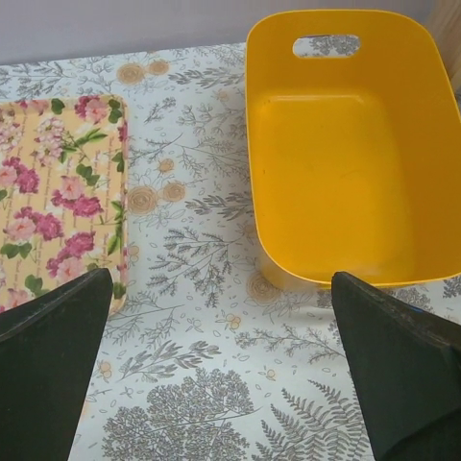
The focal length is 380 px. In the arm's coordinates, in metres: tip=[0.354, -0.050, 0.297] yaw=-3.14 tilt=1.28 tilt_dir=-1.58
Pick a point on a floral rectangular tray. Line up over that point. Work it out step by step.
Floral rectangular tray: at (36, 215)
Going straight down, the gripper lands at: (216, 352)
Gap right in the image ≈ -0.221 m
Gap up in the image ≈ 0.154 m
Image right, in the arm's axes = (cos(yaw), sin(yaw)) = (cos(-3.14), sin(-3.14)) = (-1.000, -0.002)
Image up, in the arm's axes = (-sin(yaw), cos(yaw)) = (0.002, -1.000)
Move = gap right × image right + gap up × image up = -0.221 × (-1.000, -0.002) + 0.154 × (0.002, -1.000) = (0.221, -0.154) m
Goal = tip + move = (0.354, -0.050) + (0.221, -0.154) = (0.575, -0.204) m
Distance to move = √(0.221² + (-0.154)²) = 0.269 m
Already lined up (within 0.02 m)? 0.269 ≥ 0.02, so no
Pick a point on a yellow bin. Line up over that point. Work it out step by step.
Yellow bin: at (367, 191)
Going straight down, the gripper lands at: (216, 352)
Gap right in the image ≈ 0.182 m
Gap up in the image ≈ 0.190 m
Image right, in the arm's axes = (cos(yaw), sin(yaw)) = (cos(-3.14), sin(-3.14)) = (-1.000, -0.002)
Image up, in the arm's axes = (-sin(yaw), cos(yaw)) = (0.002, -1.000)
Move = gap right × image right + gap up × image up = 0.182 × (-1.000, -0.002) + 0.190 × (0.002, -1.000) = (-0.182, -0.190) m
Goal = tip + move = (0.354, -0.050) + (-0.182, -0.190) = (0.172, -0.240) m
Distance to move = √((-0.182)² + (-0.190)²) = 0.263 m
Already lined up (within 0.02 m)? 0.263 ≥ 0.02, so no
